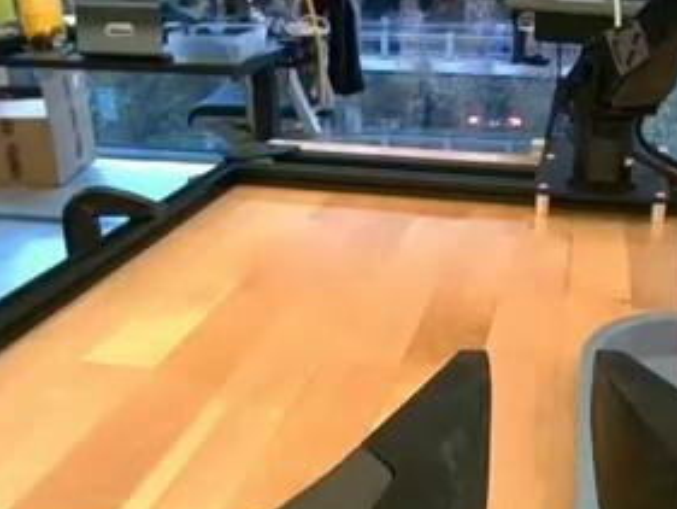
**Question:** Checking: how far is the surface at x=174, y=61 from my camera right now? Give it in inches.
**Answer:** 79.6 in

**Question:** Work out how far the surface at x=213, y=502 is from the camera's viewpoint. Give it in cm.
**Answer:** 37.2 cm

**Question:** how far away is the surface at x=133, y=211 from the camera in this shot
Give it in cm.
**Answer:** 67.3 cm

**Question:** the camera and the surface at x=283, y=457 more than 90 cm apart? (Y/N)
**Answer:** N

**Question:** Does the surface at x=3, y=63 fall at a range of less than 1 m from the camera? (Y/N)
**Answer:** N

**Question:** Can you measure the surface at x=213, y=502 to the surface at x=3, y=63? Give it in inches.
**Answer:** 80.2 in

